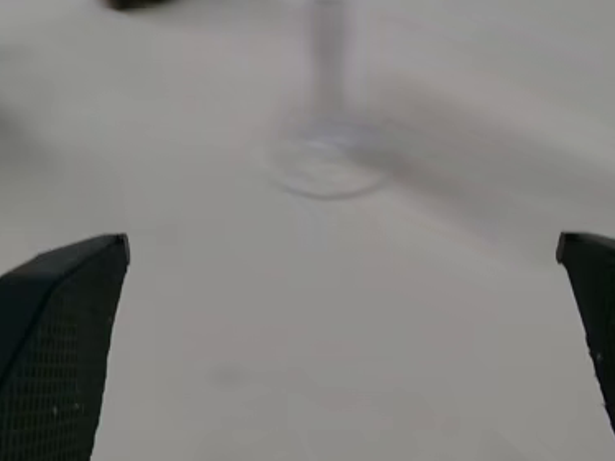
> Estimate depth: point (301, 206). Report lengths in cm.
About 30.3 centimetres.
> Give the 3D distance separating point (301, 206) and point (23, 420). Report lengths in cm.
It's about 24.2 centimetres.
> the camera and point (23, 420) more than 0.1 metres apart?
no
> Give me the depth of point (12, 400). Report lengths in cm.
The camera is 6.2 centimetres from point (12, 400).
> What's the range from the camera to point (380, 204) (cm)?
Around 30.3 centimetres.
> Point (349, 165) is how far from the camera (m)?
About 0.323 metres.
